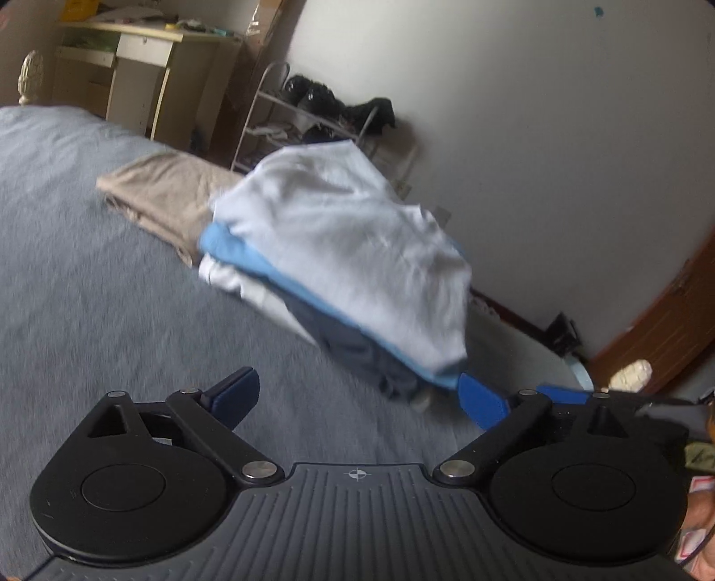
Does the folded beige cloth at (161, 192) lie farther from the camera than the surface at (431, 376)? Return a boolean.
true
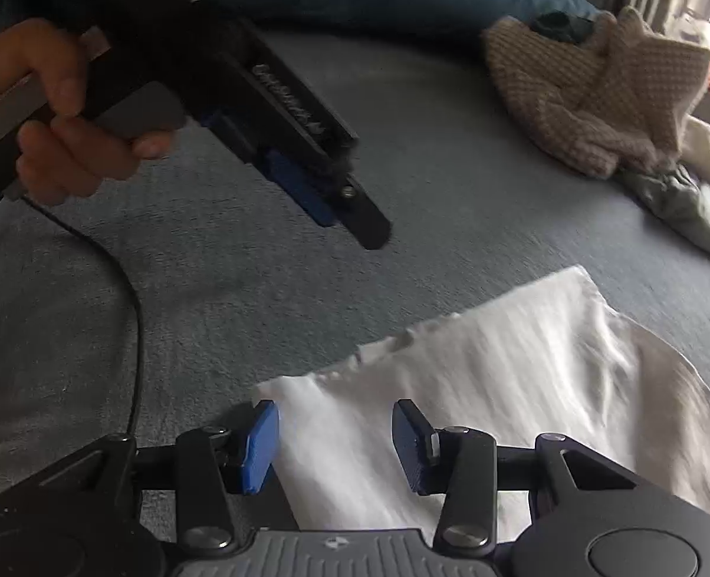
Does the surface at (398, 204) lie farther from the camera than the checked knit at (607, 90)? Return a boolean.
false
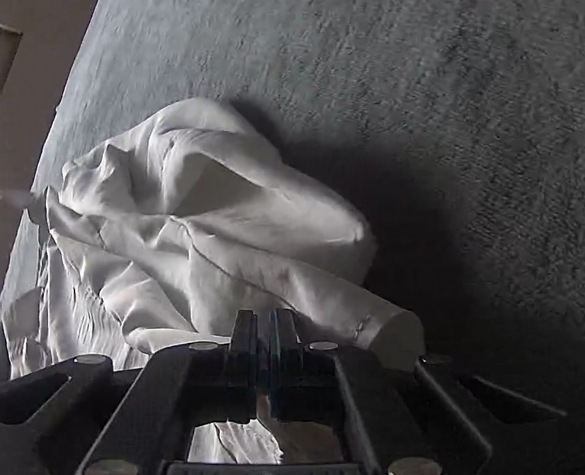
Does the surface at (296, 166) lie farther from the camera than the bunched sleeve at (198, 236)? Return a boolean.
true
